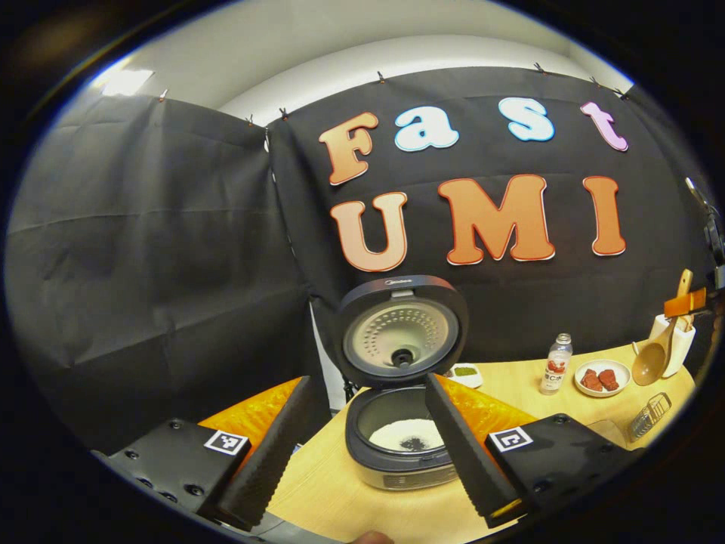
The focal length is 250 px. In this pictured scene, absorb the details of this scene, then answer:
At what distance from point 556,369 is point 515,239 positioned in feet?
1.56

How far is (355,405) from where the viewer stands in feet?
1.38

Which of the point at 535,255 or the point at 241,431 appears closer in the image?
the point at 241,431

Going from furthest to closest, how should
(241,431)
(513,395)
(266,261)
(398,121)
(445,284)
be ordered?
(266,261) → (398,121) → (513,395) → (445,284) → (241,431)

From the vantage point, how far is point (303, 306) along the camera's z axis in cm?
115.0

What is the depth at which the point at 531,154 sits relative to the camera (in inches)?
23.03

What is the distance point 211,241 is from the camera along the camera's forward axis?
0.72 metres

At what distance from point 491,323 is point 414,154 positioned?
0.75 metres

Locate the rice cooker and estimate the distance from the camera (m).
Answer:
(402, 453), 0.269 m

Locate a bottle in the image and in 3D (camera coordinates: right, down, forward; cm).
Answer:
(556,364), at (49.0, 26.6, 42.1)

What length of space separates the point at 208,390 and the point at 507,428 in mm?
828

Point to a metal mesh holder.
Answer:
[648,414]

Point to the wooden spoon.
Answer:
[652, 361]

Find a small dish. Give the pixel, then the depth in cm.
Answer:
(463, 372), 70.1 cm

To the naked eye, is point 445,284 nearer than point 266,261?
Yes

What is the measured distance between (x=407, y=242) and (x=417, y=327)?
1.657 feet

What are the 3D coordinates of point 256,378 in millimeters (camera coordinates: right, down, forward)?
(-407, 461, 780)

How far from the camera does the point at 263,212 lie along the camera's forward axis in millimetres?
1004

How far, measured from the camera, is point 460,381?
640 millimetres

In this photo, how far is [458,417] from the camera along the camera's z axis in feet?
0.29

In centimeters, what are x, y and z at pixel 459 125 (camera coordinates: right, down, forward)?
(35.3, -61.0, 67.6)

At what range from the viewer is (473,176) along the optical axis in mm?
699
